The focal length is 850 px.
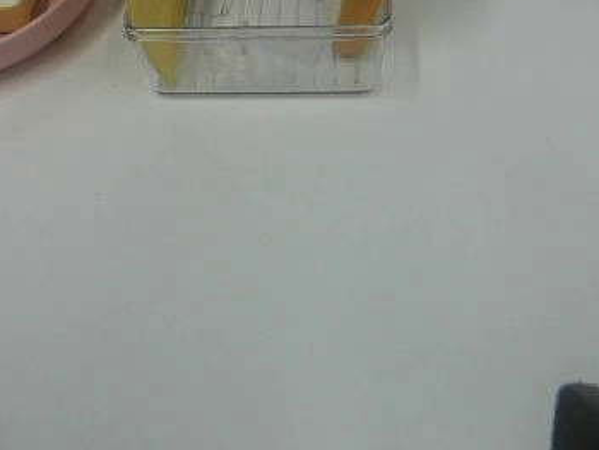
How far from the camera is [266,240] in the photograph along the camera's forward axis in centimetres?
39.6

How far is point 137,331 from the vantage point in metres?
0.371

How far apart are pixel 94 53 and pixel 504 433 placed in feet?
0.967

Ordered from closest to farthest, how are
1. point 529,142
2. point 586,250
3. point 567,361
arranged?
point 567,361
point 586,250
point 529,142

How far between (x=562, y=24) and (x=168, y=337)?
27.1 cm

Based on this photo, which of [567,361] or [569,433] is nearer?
[569,433]

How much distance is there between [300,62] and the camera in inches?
17.04

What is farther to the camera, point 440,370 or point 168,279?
point 168,279

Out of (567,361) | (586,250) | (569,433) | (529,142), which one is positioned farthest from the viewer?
(529,142)

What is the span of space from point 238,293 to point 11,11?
0.212 meters

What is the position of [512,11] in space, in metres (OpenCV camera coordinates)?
(0.116, -0.117, 0.477)

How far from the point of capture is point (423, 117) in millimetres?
435

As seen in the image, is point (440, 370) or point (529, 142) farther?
point (529, 142)

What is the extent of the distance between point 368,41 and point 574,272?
0.474 feet

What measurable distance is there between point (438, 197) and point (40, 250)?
0.621 ft

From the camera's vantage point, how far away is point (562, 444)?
11.8 cm

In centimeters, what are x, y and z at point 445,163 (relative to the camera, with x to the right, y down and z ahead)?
(7.0, -3.0, 41.8)

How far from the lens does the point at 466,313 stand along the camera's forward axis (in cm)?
37.0

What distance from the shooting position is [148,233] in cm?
40.1

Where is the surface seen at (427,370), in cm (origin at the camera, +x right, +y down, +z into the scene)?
(5.2, 6.0, 35.5)

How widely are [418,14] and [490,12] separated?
39 millimetres

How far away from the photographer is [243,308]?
1.230 ft

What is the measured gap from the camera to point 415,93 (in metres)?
0.445
